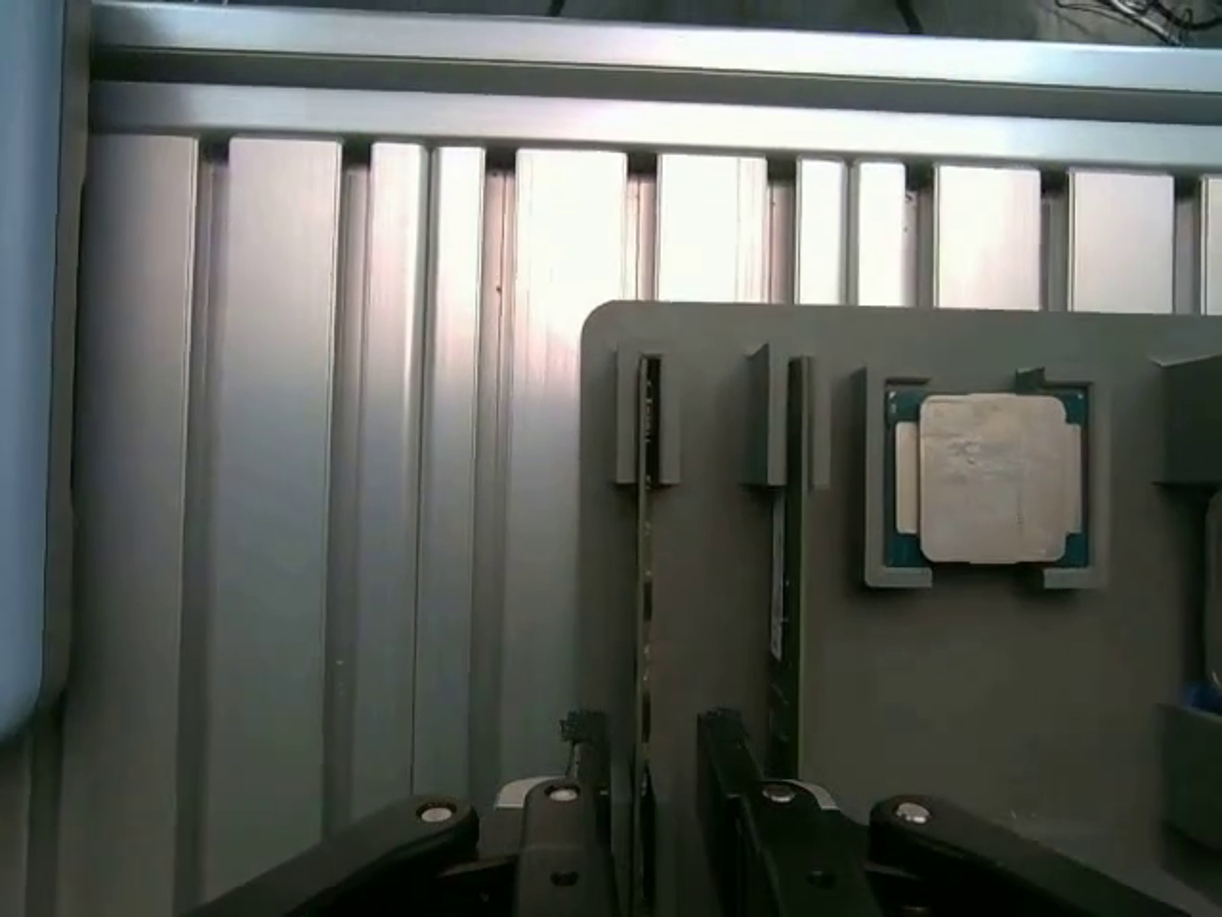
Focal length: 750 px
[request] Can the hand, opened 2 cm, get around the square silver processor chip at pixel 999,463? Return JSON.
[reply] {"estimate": false}
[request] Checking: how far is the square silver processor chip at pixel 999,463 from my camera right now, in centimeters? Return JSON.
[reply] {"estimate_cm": 19.1}
